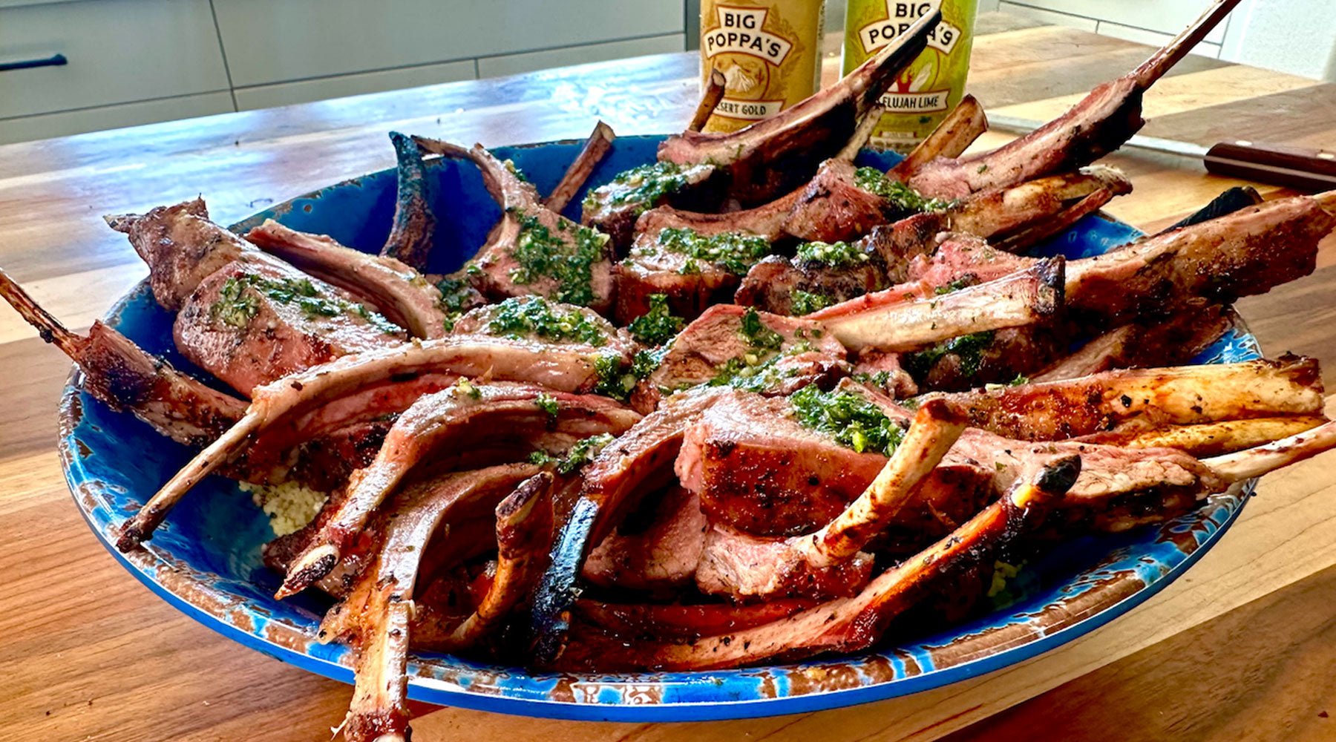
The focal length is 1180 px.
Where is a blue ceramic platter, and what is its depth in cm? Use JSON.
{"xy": [269, 626], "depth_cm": 32.3}
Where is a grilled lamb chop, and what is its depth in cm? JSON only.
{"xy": [373, 375], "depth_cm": 40.4}
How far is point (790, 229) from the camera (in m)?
0.53
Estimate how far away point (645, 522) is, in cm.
38.3
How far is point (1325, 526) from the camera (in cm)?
43.4
